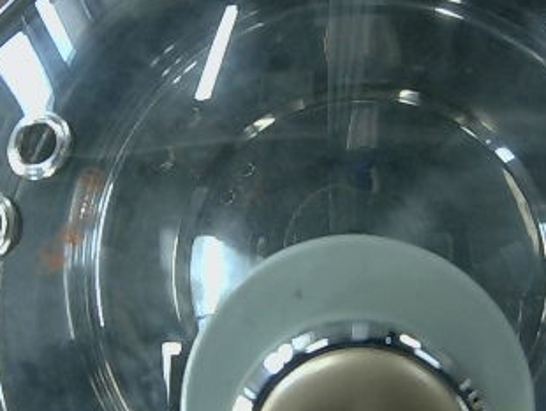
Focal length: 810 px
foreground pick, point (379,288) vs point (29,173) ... Point (379,288)
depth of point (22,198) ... 21.1 cm
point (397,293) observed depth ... 14.3 cm
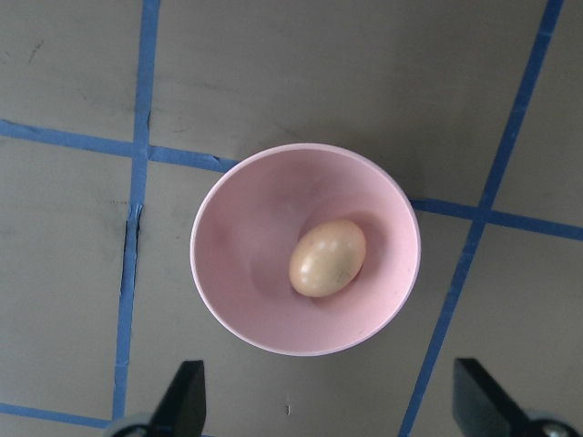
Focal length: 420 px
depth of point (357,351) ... 33.0 cm
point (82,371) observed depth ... 33.5 cm
